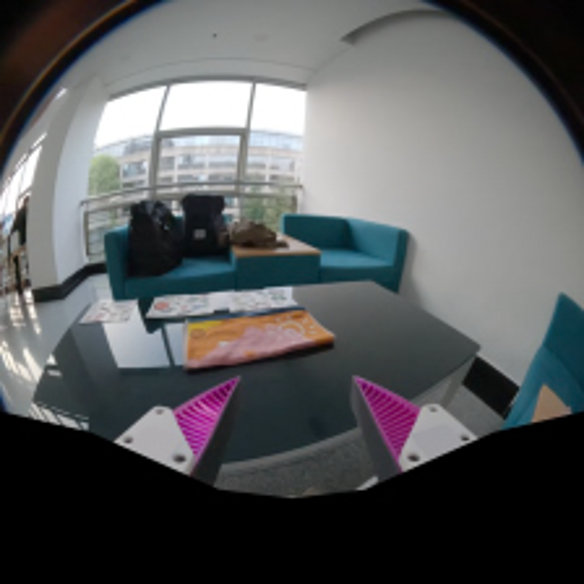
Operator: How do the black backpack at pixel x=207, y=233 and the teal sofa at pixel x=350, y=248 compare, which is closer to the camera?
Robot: the black backpack
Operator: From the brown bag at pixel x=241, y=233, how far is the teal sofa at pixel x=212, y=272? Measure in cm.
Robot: 26.6 cm
